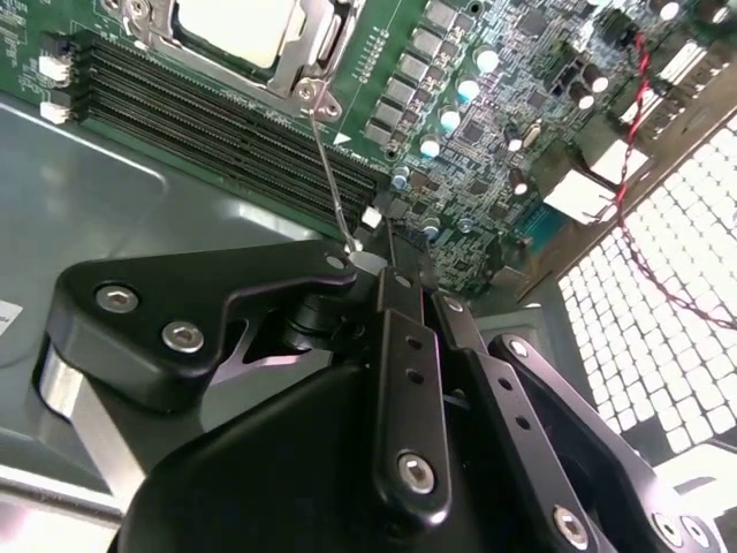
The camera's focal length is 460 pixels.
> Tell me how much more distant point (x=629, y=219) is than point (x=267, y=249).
~6.7 centimeters
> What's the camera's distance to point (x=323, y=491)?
~6.4 centimeters
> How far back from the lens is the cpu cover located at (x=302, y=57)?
~17.6 centimeters
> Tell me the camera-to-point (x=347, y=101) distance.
~19.2 centimeters
